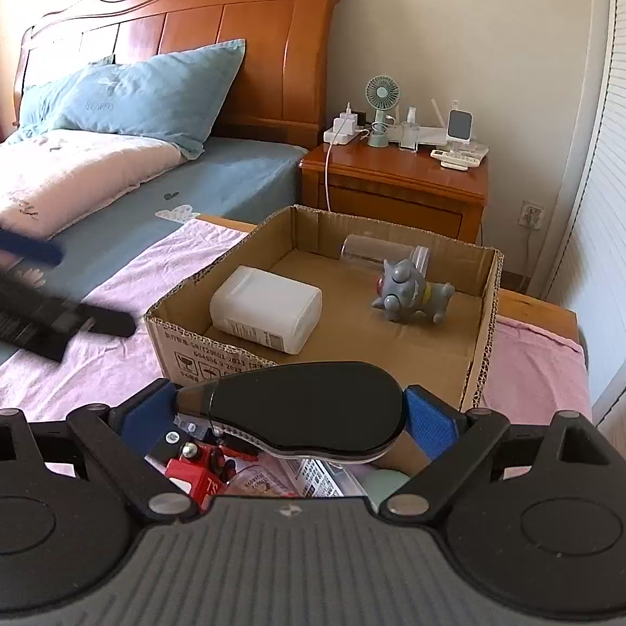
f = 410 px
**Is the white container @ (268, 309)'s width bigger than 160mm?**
No.

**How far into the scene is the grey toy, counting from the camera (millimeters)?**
363mm.

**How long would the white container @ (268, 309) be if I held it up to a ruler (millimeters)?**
93mm.

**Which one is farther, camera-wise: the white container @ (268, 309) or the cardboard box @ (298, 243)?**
The cardboard box.

